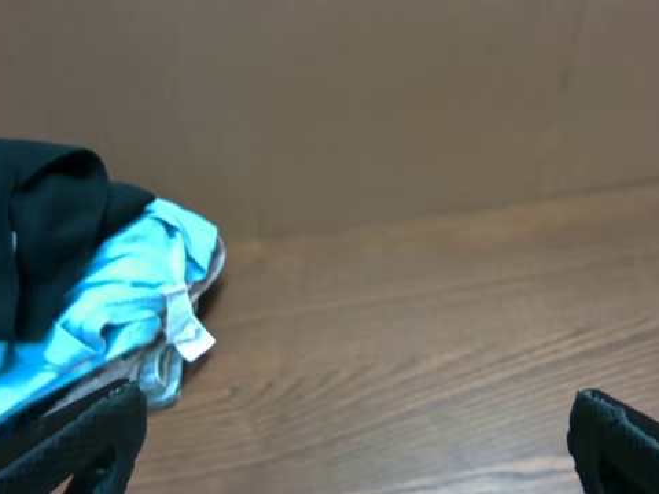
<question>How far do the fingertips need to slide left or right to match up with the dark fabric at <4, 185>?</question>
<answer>0.257m left</answer>
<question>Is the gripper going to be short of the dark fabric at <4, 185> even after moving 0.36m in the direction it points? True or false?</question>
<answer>False</answer>
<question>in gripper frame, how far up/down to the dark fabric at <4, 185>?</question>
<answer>0.027m down</answer>
